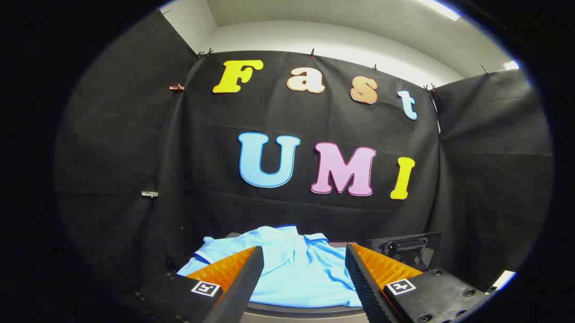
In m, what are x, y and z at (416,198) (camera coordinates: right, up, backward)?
(0.877, -0.275, -0.918)

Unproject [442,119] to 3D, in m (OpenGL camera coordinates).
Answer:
(1.260, 0.445, -0.965)

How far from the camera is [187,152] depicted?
851 millimetres

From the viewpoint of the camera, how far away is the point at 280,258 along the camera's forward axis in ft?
0.915

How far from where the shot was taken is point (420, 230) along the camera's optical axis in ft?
2.922

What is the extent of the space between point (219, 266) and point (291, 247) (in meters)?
0.283

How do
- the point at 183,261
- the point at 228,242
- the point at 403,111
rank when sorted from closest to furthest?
1. the point at 228,242
2. the point at 183,261
3. the point at 403,111

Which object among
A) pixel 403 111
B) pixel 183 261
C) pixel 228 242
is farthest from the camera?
pixel 403 111

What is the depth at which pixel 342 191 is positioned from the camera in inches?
35.27

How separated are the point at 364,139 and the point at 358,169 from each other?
0.215 meters

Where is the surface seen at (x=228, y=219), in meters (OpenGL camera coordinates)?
(-0.321, -0.345, -0.838)

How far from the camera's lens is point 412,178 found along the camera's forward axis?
0.931 m

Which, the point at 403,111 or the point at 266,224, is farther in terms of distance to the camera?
the point at 403,111

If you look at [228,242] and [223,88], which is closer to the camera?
[228,242]

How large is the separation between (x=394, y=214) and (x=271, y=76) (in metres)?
1.251

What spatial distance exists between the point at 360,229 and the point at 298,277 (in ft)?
2.659

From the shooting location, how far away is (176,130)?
844mm

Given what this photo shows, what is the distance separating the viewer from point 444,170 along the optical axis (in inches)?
35.33

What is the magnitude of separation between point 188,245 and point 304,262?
2.949 feet

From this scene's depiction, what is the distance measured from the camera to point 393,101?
989 mm

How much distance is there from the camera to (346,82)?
3.200 ft

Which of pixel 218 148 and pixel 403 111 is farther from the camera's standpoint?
pixel 403 111

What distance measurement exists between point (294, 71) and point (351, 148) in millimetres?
657
